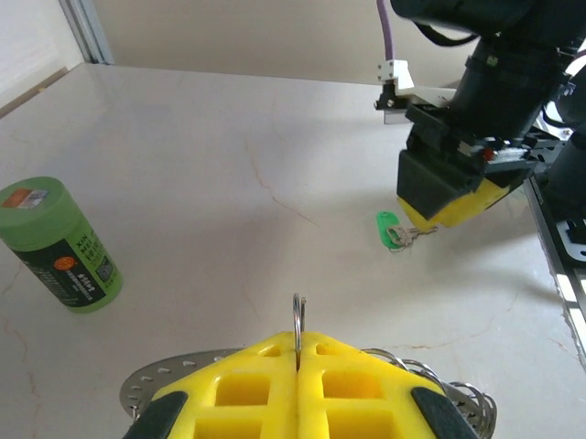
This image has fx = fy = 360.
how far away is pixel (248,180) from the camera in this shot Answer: 0.414 m
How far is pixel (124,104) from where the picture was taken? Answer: 0.545 m
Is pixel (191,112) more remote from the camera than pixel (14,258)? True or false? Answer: true
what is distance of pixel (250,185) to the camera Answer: 0.407 m
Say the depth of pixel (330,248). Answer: 0.341 m
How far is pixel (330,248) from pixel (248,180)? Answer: 0.133 m
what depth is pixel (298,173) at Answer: 0.421 m
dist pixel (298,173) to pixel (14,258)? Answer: 0.298 m
